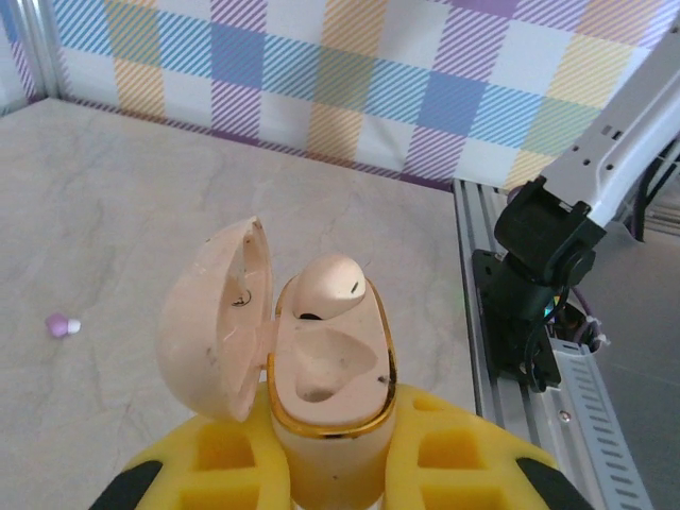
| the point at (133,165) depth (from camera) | 58.8 cm |
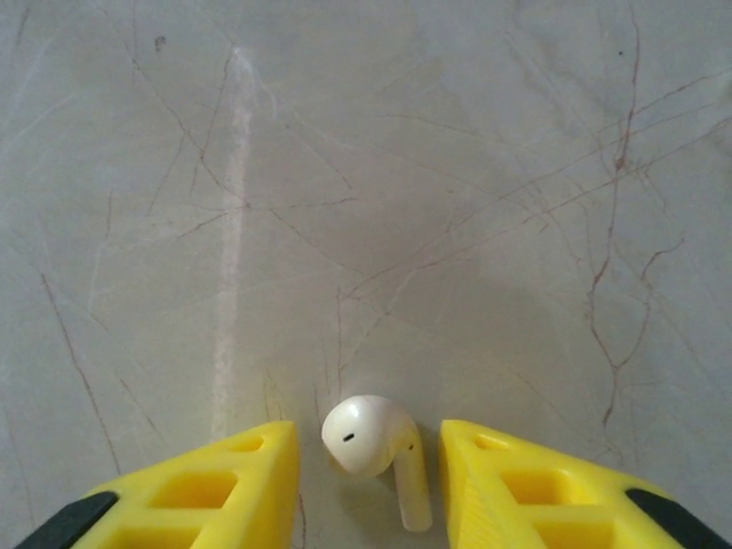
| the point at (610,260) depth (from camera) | 8.8 cm |
